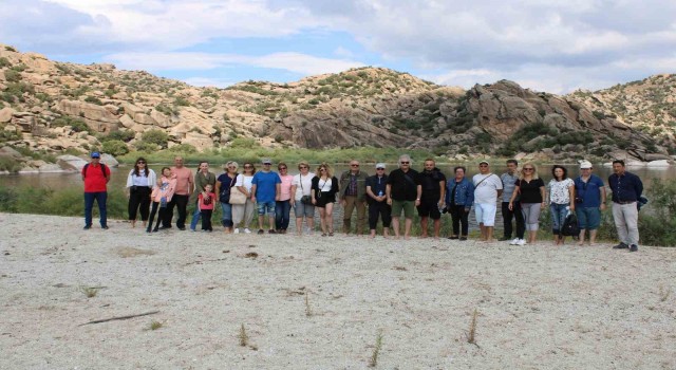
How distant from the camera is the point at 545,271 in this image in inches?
389

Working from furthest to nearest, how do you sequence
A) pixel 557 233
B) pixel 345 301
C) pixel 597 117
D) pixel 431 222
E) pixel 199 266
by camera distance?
pixel 597 117
pixel 431 222
pixel 557 233
pixel 199 266
pixel 345 301

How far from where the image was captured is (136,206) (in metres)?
14.4

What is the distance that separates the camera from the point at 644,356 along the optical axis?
6.16 m

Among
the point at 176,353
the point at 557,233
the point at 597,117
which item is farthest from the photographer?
the point at 597,117

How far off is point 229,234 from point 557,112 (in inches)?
2850

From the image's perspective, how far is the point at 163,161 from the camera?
5847 centimetres

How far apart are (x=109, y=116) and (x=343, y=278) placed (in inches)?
2522

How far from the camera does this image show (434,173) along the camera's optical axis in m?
13.1

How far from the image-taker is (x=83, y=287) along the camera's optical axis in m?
8.76

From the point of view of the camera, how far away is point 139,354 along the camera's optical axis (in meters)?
6.05

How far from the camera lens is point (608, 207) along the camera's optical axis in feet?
61.5

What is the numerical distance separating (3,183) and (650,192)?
110ft

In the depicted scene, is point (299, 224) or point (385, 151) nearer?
point (299, 224)

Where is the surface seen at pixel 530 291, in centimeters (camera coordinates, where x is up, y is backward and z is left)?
(-145, -859, -264)

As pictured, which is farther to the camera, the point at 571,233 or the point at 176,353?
the point at 571,233

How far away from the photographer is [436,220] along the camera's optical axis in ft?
44.6

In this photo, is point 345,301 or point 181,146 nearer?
point 345,301

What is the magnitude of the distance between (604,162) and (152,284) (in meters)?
64.1

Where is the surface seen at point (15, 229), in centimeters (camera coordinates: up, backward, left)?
(-104, -1456, 749)

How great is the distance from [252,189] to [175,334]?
23.2ft

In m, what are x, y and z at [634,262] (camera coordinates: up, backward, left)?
(-1.32, -10.66, -5.03)

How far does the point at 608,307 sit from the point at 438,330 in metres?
2.48
